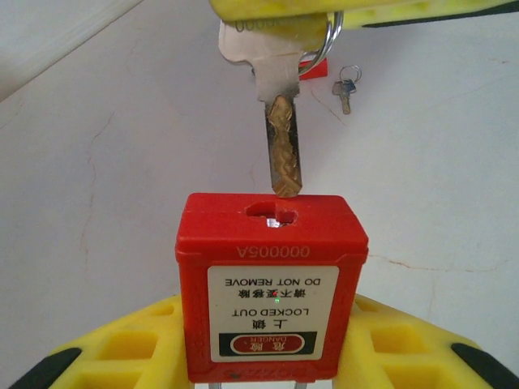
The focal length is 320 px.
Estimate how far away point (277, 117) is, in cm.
7.4
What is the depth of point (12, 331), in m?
0.253
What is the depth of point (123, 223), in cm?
29.4
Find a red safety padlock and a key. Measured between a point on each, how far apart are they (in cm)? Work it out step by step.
Red safety padlock: at (271, 263), depth: about 6.2 cm
Key: at (272, 44), depth: about 6.9 cm
Difference in the image plane: about 4.6 cm
Depth difference = 6.9 - 6.2 = 0.7 cm
Straight-line distance = sqrt(difference in the image plane^2 + depth difference^2) = sqrt(4.6^2 + 0.7^2) = 4.7 cm
